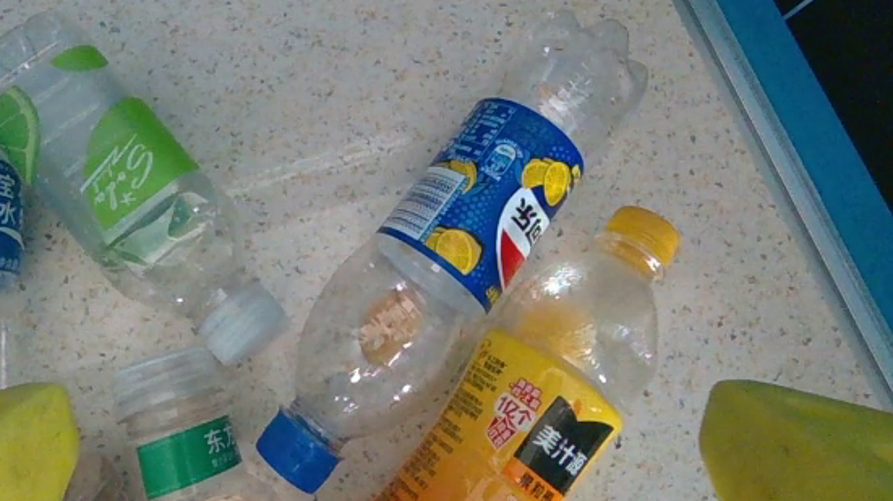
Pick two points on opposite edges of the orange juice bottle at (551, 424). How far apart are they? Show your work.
True size ≈ 5.5 cm
Opposite edges: (468, 368), (597, 455)
Size in the image = √((597 - 468)² + (455 - 368)²) = 156 px
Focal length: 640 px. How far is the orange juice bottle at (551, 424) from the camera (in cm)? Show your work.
Depth = focal length × true size / size in the image = 640 × 5.5 / 156 = 22.6 cm
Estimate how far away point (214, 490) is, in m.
0.226
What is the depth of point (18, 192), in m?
0.265
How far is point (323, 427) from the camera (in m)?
0.237
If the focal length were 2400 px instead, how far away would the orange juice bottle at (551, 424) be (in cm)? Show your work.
Depth = focal length × true size / size in the image = 2400 × 5.5 / 156 = 84.6 cm
